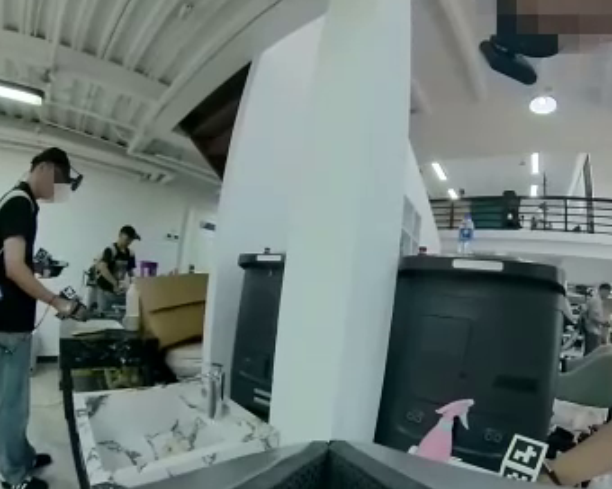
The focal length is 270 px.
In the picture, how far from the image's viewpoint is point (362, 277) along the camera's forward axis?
60.9cm

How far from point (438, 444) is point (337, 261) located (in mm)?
470

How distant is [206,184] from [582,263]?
7508 mm

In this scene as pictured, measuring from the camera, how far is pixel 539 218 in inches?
188.82

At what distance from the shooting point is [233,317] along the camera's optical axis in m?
1.363

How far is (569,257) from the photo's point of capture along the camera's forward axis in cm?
433.2

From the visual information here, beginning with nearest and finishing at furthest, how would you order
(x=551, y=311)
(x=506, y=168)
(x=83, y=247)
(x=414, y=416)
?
(x=551, y=311), (x=414, y=416), (x=83, y=247), (x=506, y=168)

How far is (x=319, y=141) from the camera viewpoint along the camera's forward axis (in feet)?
2.382

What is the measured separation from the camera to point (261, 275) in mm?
1145

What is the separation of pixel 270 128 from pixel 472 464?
178.6 centimetres

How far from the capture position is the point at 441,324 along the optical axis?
678 millimetres

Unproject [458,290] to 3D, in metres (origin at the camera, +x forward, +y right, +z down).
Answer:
(0.672, 0.418, 0.113)

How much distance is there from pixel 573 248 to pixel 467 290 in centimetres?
622.0

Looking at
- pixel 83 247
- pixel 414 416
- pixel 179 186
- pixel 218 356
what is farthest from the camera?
pixel 179 186

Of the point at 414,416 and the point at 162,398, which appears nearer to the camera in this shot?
the point at 414,416

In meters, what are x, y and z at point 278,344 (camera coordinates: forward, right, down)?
(0.667, -0.076, 0.255)

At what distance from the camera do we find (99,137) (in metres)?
2.843

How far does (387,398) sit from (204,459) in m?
0.547

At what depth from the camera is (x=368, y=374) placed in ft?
2.037

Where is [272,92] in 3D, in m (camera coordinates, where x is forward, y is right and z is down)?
(1.609, -0.206, -0.923)

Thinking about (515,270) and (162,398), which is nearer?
(515,270)

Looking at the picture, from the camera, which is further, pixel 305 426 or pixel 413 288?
pixel 413 288

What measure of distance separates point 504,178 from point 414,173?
3.897 meters
